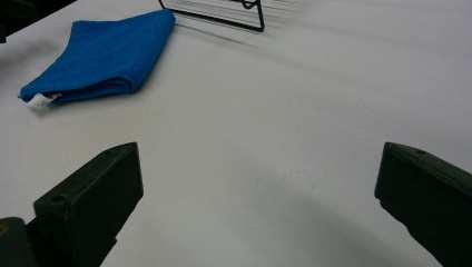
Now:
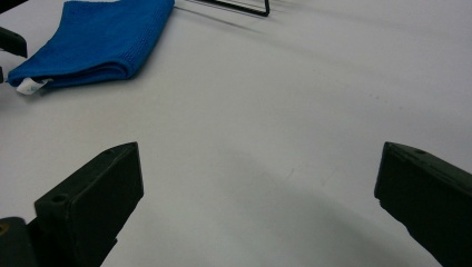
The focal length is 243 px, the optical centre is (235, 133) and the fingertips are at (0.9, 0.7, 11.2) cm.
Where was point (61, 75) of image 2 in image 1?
[70, 90]
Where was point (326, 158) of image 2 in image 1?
[317, 164]
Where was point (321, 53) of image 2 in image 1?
[313, 66]
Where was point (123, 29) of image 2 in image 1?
[127, 46]
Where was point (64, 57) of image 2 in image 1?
[72, 73]
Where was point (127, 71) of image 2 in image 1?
[131, 86]
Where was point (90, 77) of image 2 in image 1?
[96, 92]
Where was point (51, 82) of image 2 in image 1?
[60, 97]
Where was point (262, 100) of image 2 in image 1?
[257, 110]
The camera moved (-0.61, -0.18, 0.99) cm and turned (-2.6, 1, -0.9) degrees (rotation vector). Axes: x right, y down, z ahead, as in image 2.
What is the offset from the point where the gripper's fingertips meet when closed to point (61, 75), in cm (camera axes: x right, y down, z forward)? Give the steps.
Match in image 1: (70, 90)
Lens distortion: small
With the camera's turn undone = (70, 90) rotated by (2.6, -1, 0.9) degrees = (63, 75)
Parallax in x = 63 − 61 = 2 px, too small to triangulate
Depth by eye ≈ 23.5 cm
Right of the camera ≈ -17.0 cm
Down from the camera ≈ -5.7 cm
From the fingertips = (right, down, depth) − fingertips = (-17.0, -5.7, 23.5) − (0.9, 0.7, 11.2) = (-17.9, -6.4, 12.3) cm
If I closed now, would that point be between the fingertips? no
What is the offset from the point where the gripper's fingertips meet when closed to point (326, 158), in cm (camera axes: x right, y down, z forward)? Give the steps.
Match in image 1: (317, 164)
Lens distortion: small, but the parallax is too slight for a reliable depth
Depth by eye ≈ 14.6 cm
Right of the camera = (x − centre x) × depth / focal length = (326 − 235) × 14.6 / 243 = 5.5 cm
Down from the camera = (y − centre y) × depth / focal length = (158 − 133) × 14.6 / 243 = 1.5 cm
From the fingertips = (right, down, depth) − fingertips = (5.5, 1.5, 14.6) − (0.9, 0.7, 11.2) = (4.6, 0.8, 3.4) cm
If I closed now, would that point be between the fingertips? no
